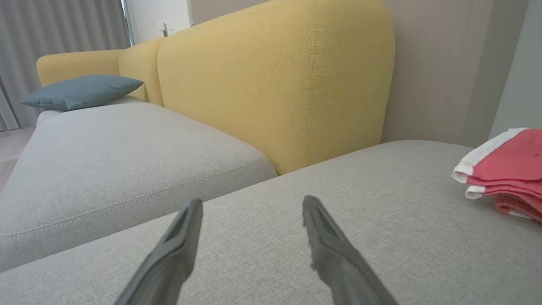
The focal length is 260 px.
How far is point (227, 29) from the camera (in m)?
0.715
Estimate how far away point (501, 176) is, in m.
0.259
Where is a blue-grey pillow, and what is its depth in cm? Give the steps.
Pixel: (87, 91)
Edge pixels: (22, 101), (142, 82)
Size in pixels = sqrt((142 - 22)^2 + (101 - 82)^2) = 121 px
True size: about 66.0 cm
Distance from the camera = focal length * true size / size in pixels = 260 * 66.0 / 121 = 141.8 cm
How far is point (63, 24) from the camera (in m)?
2.611
